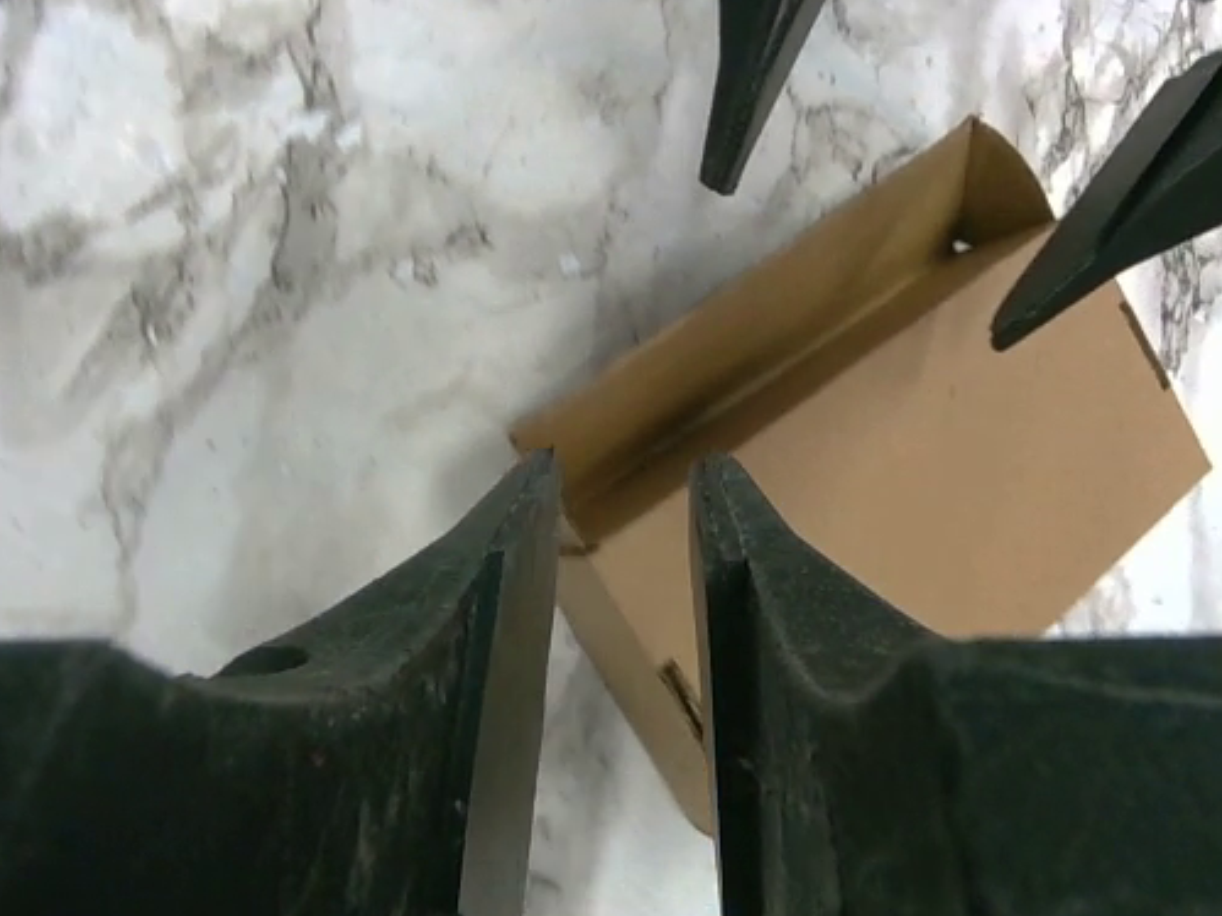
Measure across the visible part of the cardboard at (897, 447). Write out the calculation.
True size ~ 18.4 cm
Endpoints: (591, 655), (1121, 297)
Size in the image = sqrt((1121 - 591)**2 + (655 - 297)**2) = 640 px
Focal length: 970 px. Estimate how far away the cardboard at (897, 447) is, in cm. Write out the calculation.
Depth = focal length * true size / size in the image = 970 * 18.4 / 640 = 27.9 cm
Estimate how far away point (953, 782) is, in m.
0.034
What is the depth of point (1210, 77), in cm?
17.9
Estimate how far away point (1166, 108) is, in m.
0.193
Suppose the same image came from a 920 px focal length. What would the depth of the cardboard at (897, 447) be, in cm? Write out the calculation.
Depth = focal length * true size / size in the image = 920 * 18.4 / 640 = 26.4 cm
